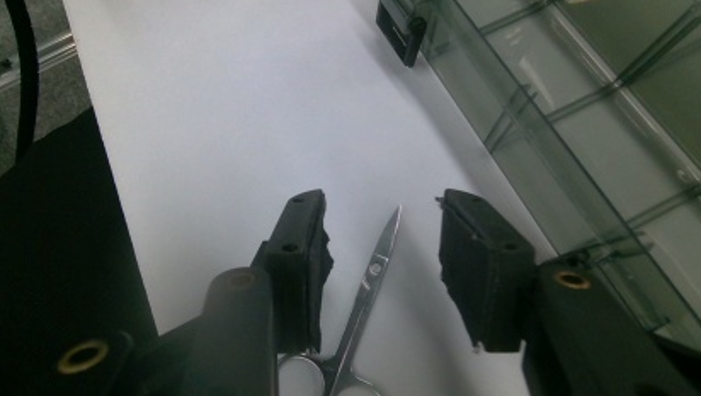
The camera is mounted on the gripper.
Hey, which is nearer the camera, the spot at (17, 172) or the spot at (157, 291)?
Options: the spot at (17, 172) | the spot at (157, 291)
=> the spot at (157, 291)
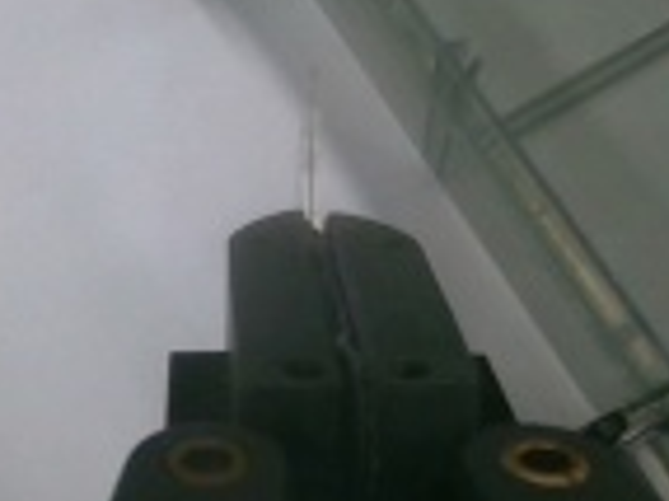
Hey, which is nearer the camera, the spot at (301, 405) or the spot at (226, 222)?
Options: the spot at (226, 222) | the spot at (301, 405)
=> the spot at (301, 405)
